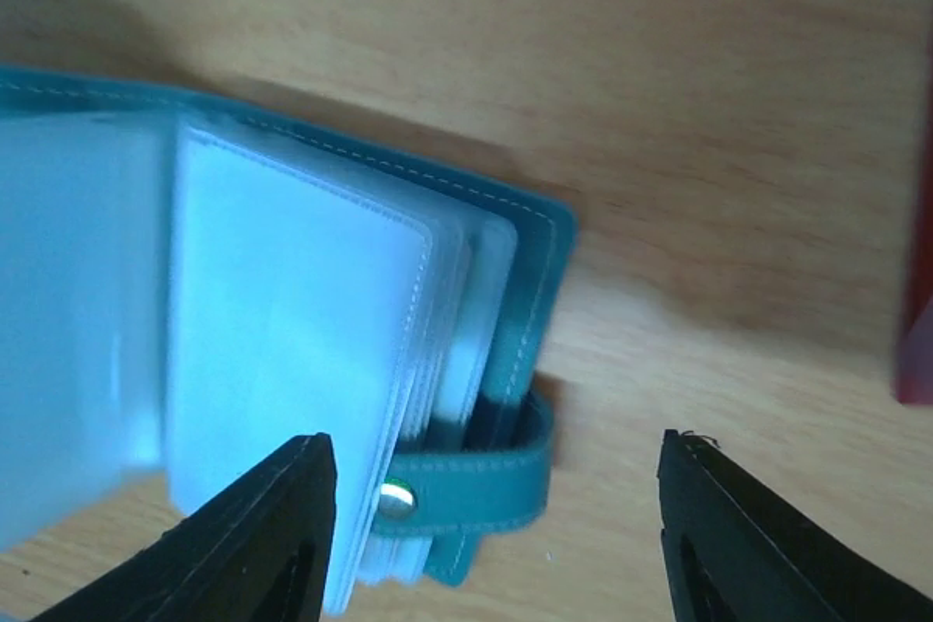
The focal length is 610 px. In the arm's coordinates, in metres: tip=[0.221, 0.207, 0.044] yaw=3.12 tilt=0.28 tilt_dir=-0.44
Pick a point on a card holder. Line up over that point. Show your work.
Card holder: pixel (246, 336)
Where the gripper would land: (532, 377)
Error right in the picture ≈ -0.055 m
Error up in the picture ≈ 0.008 m
Picture right, in the arm's axes = (cos(yaw), sin(yaw)) = (cos(3.12), sin(3.12)) = (-1.000, 0.022)
Picture up, in the arm's axes = (-sin(yaw), cos(yaw)) = (-0.022, -1.000)
Move = error right × picture right + error up × picture up = -0.055 × (-1.000, 0.022) + 0.008 × (-0.022, -1.000) = (0.055, -0.009) m
New position = tip + move = (0.221, 0.207) + (0.055, -0.009) = (0.276, 0.198) m
Distance to move = √(0.055² + (-0.009)²) = 0.056 m
Lined up before moving (within 0.02 m)? 0.056 ≥ 0.02, so no
